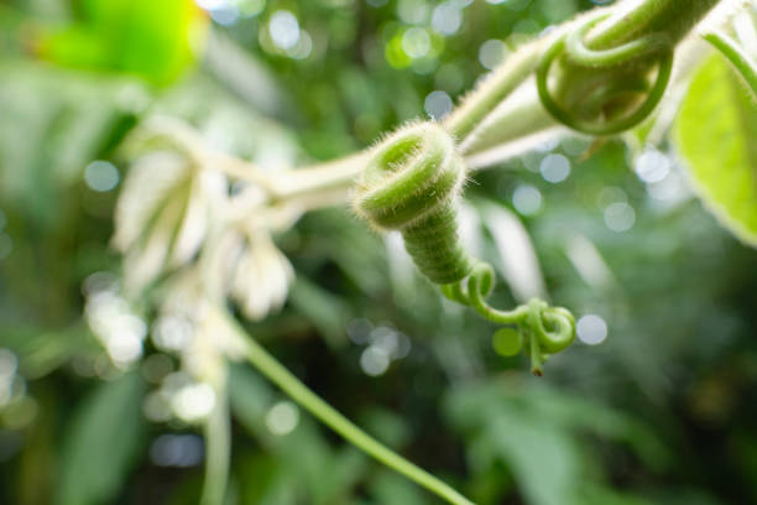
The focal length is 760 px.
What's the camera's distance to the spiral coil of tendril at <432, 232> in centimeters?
12.5 centimeters.
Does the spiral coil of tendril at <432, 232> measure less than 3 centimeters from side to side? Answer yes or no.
Yes.
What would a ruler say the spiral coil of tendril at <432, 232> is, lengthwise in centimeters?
4.5 centimeters.
